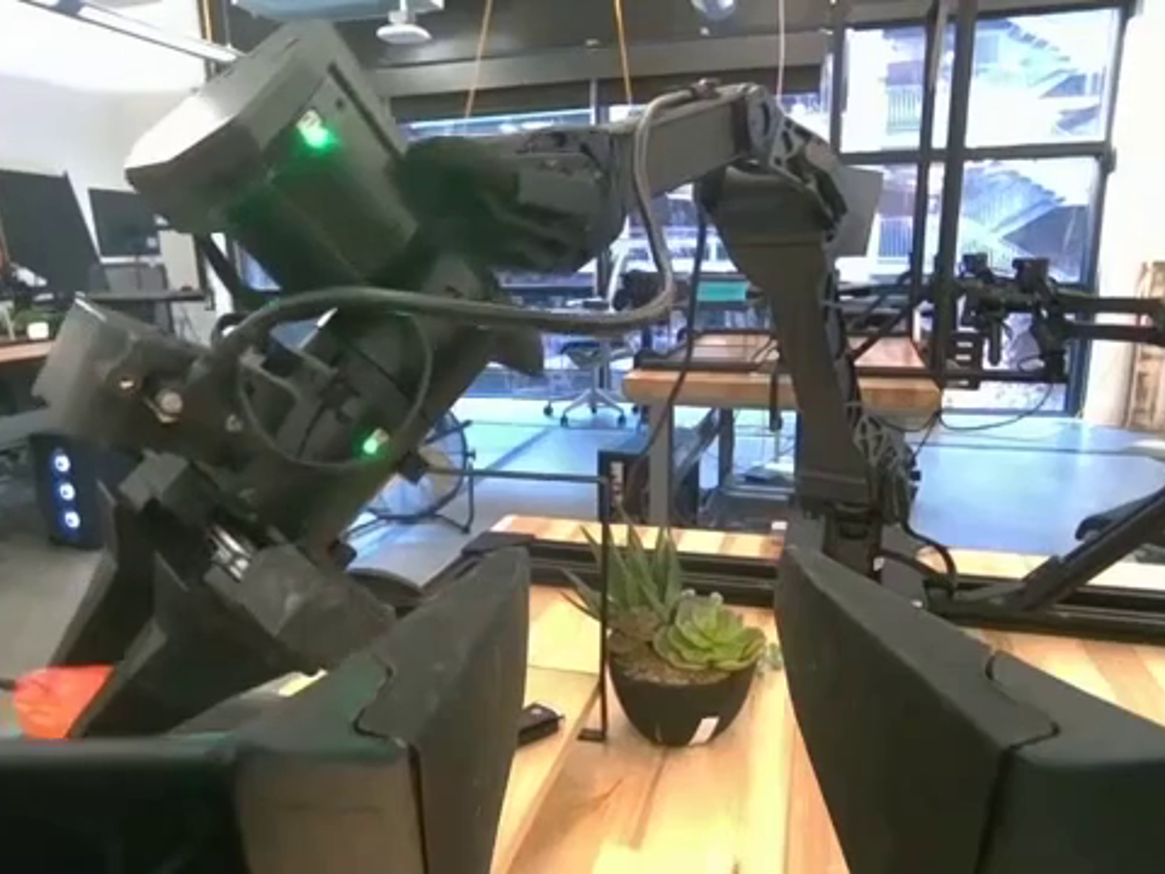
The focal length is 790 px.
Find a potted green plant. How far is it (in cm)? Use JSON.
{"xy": [683, 647], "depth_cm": 50.8}
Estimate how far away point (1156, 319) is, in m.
1.70
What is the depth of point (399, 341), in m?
0.27
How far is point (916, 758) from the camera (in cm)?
7.0
